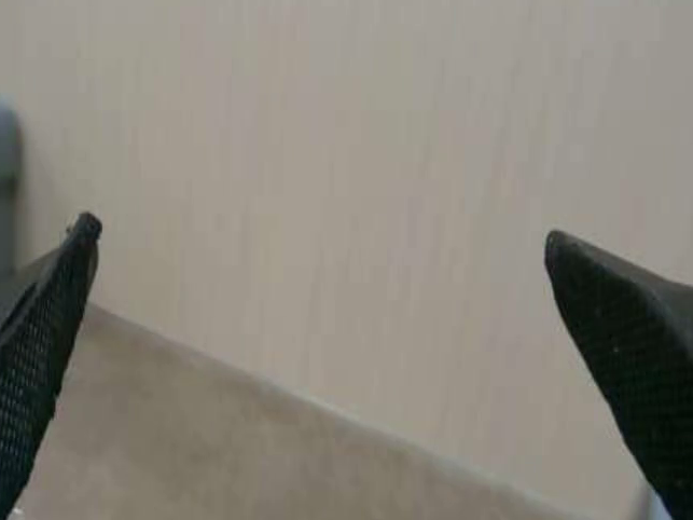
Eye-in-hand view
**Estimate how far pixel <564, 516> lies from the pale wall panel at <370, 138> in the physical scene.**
551 mm

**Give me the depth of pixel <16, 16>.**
945 mm

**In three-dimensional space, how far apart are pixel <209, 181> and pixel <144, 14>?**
243 mm

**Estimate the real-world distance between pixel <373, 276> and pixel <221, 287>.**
284 mm

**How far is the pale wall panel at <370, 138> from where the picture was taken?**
852 mm

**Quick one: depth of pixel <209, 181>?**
929 mm

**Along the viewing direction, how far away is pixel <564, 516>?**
897 mm

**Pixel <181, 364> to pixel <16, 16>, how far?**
589 mm

